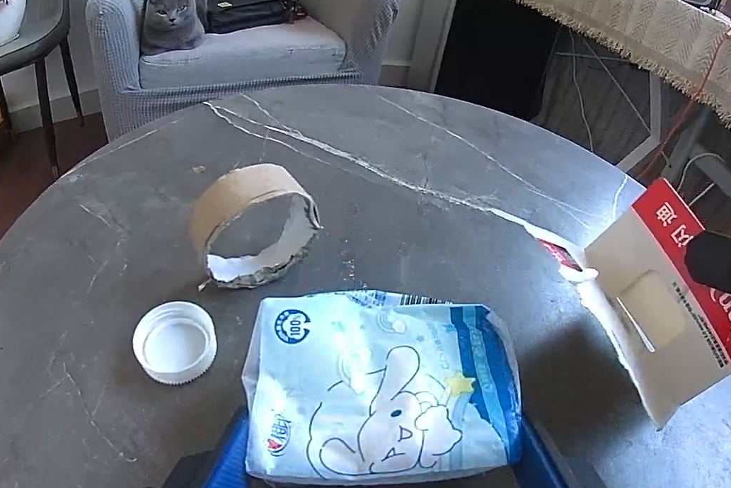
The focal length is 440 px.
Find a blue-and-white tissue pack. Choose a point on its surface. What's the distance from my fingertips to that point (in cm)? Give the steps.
Where the fingertips would meet: pixel (382, 416), depth ≈ 13.1 cm
Blue-and-white tissue pack: pixel (380, 387), depth ≈ 11.4 cm
Forward = object depth - fingertip depth = 11.4 - 13.1 = -1.7 cm
Right of the fingertips ≈ -0.1 cm
Down from the fingertips ≈ -1.2 cm
Total distance = √(forward² + right² + down²) = √((-1.7)² + (-0.1)² + (-1.2)²) = 2.1 cm
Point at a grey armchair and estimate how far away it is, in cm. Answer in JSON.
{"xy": [252, 56], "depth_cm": 80.5}
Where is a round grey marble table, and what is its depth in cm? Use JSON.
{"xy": [388, 160], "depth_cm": 25.6}
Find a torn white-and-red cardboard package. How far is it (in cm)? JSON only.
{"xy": [671, 308], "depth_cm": 13.5}
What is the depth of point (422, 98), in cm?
33.4
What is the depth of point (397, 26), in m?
1.43
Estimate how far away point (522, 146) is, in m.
0.30
